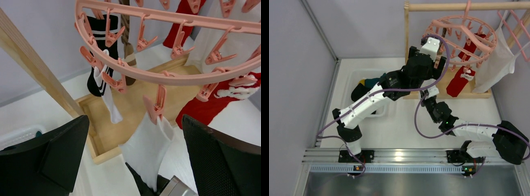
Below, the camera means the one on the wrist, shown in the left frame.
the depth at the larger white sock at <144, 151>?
Around 268 mm.
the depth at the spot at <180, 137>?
Around 552 mm.
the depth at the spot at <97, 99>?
Around 620 mm.
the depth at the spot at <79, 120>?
Around 129 mm.
